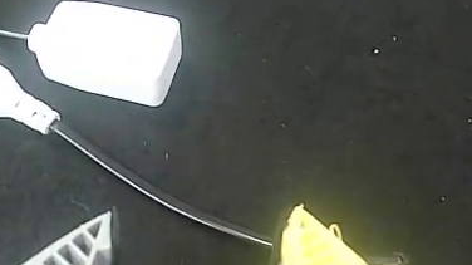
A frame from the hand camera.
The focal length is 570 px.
Operator: For the quickest grab of the white outlet block at (104, 52), should the gripper parked at the left or right edge of the picture be used?
Robot: left
Operator: Moving sideways at a steady speed, the white outlet block at (104, 52) would exit the picture quickest by heading which way, left or right?
Robot: left
